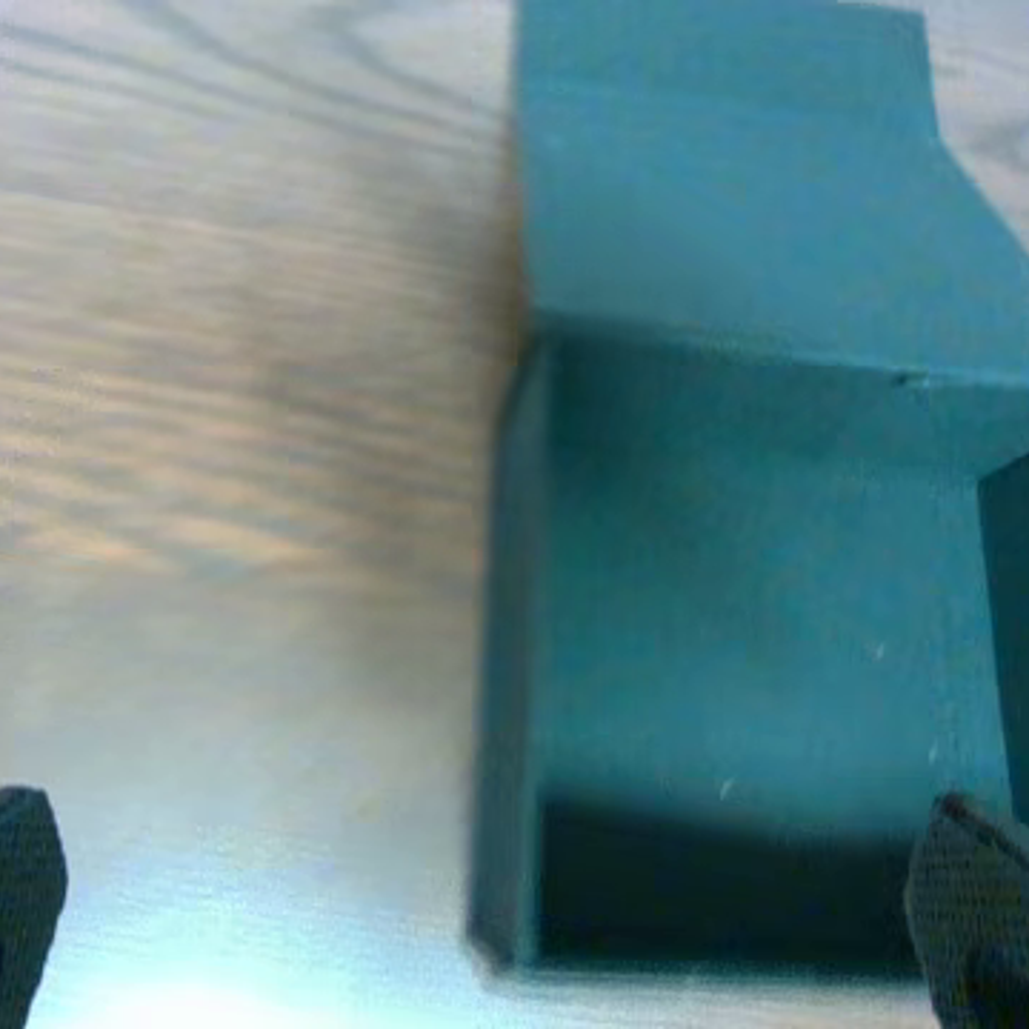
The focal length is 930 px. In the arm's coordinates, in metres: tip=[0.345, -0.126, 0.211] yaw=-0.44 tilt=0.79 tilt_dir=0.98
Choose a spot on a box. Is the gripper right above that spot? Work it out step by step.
Box: at (824, 627)
Where the gripper would land: (374, 829)
Offset right in the picture ≈ 0.165 m
Offset up in the picture ≈ 0.073 m
Picture right, in the arm's axes = (cos(yaw), sin(yaw)) = (cos(-0.44), sin(-0.44)) = (0.905, -0.426)
Picture up, in the arm's axes = (-sin(yaw), cos(yaw)) = (0.426, 0.905)
Move = offset right * picture right + offset up * picture up = 0.165 * (0.905, -0.426) + 0.073 * (0.426, 0.905) = (0.180, -0.004) m
Goal = tip + move = (0.345, -0.126) + (0.180, -0.004) = (0.525, -0.130) m
Length of the move = sqrt(0.180^2 + (-0.004)^2) = 0.180 m
Lined up (within 0.02 m)? 0.180 >= 0.02, so no
